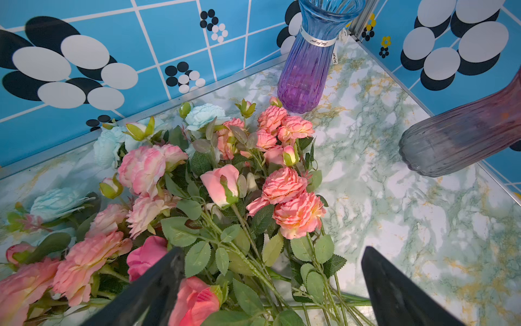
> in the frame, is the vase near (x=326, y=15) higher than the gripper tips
Yep.
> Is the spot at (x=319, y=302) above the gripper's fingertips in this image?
Nope.
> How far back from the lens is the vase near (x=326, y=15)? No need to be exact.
244 mm, roughly.
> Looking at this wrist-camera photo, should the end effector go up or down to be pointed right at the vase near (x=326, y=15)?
Up.
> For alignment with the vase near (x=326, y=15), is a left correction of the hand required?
nope
